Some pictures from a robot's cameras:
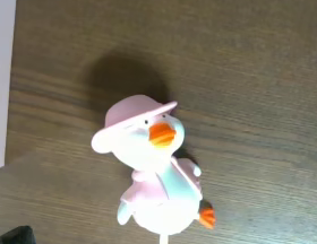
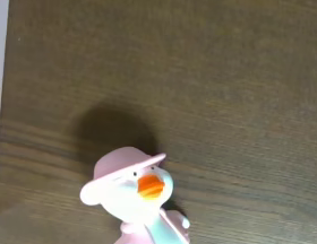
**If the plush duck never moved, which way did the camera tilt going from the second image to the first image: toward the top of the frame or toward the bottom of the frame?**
toward the bottom of the frame

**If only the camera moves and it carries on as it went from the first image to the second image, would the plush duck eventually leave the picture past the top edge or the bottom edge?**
the bottom edge

